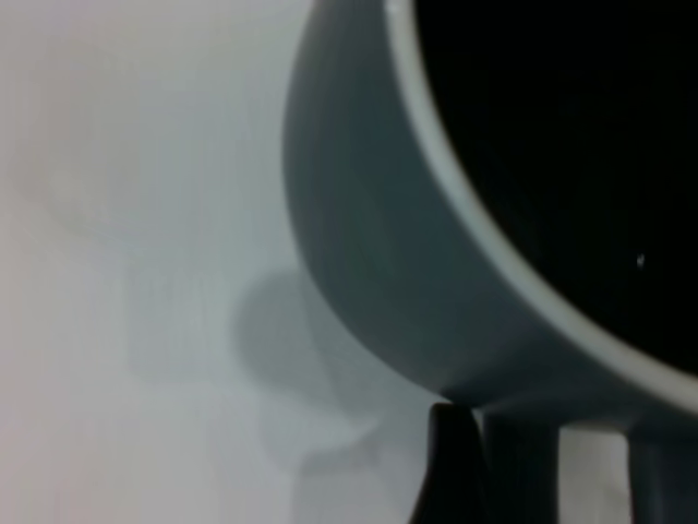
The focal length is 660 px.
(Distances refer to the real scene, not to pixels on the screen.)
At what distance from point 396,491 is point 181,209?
0.09 meters

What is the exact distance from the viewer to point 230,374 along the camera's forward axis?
0.526ft

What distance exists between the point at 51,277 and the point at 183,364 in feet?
0.12

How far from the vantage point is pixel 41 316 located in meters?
0.15

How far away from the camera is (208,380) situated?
0.16 metres

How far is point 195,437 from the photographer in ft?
0.52

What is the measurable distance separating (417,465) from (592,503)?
0.05 metres

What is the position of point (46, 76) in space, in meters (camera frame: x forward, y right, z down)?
(0.159, -0.070, -0.045)

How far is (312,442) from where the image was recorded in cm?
16.2

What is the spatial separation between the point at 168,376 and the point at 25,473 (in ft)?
0.12

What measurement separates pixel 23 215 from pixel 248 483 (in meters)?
0.08

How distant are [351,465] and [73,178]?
96mm

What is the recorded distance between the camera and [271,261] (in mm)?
164

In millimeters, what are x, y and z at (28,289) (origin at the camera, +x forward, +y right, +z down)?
(155, -73, 5)

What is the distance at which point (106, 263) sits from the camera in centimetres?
15.8

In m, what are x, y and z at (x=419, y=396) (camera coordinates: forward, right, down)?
(0.167, 0.019, 0.032)

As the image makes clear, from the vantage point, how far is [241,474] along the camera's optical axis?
0.522 feet

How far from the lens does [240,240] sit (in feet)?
0.53
